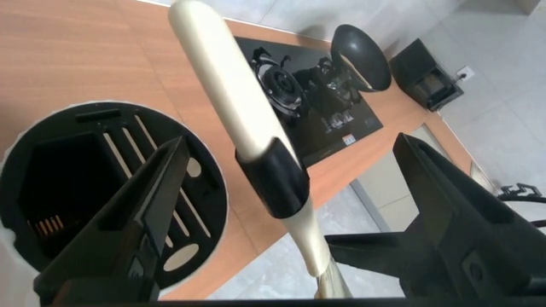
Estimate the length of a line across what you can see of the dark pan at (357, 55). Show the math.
Actual span ≈ 31.3 cm
Opposite edges: (335, 31), (387, 88)
Apparent span = √((387 − 335)² + (88 − 31)²) = 77 px
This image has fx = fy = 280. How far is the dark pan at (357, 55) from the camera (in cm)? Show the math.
Depth = focal length × actual span ÷ apparent span = 280 × 31.3 ÷ 77 = 113.8 cm
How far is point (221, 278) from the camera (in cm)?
41.5
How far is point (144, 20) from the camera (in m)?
0.58
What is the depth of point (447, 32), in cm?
174.3
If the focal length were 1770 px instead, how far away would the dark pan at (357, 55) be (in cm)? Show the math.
Depth = focal length × actual span ÷ apparent span = 1770 × 31.3 ÷ 77 = 719.5 cm
